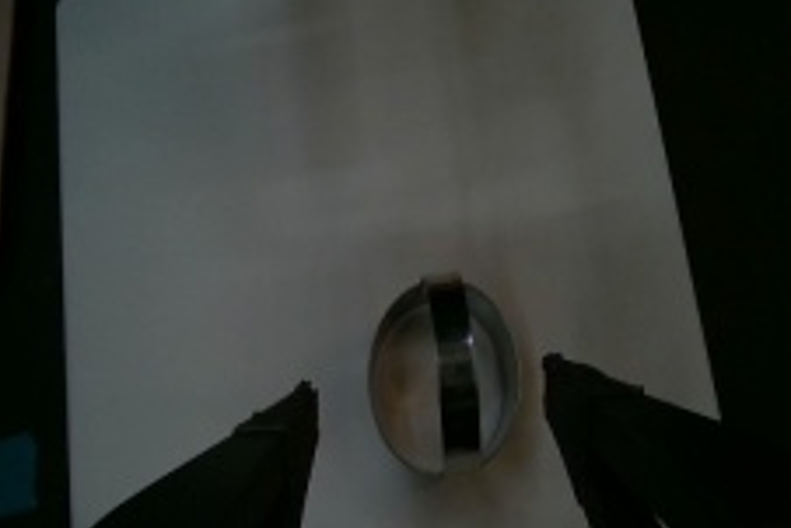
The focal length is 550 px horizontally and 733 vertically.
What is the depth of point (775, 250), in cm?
27.1
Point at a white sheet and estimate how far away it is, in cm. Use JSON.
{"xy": [323, 173], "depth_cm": 26.9}
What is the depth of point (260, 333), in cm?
25.6
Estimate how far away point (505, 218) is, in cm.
26.7
